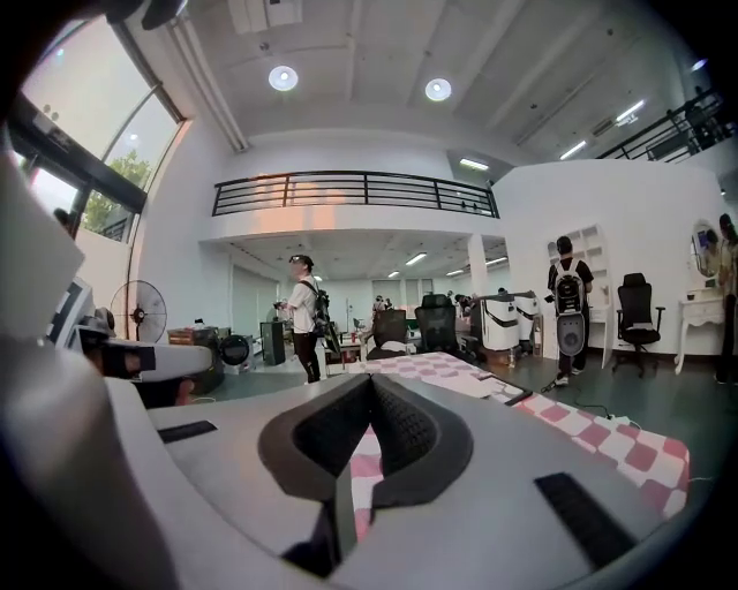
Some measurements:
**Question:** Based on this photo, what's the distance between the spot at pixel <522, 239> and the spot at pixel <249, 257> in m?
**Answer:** ~6.60 m

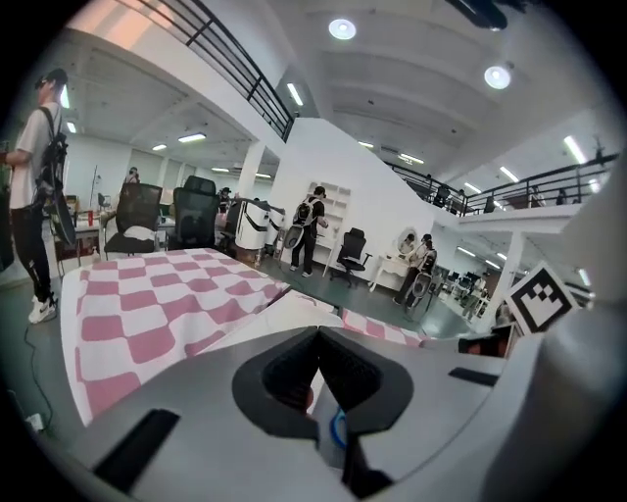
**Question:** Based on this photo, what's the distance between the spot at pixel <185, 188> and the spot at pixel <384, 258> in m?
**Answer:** ~3.17 m

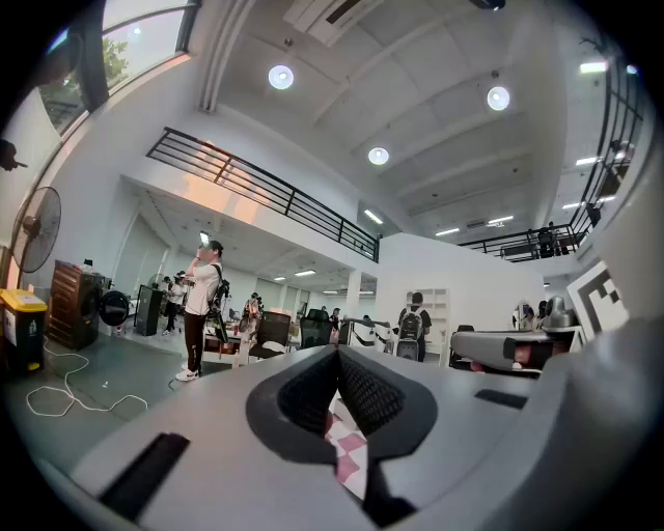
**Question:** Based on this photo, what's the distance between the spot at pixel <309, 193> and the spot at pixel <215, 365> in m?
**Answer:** ~4.03 m

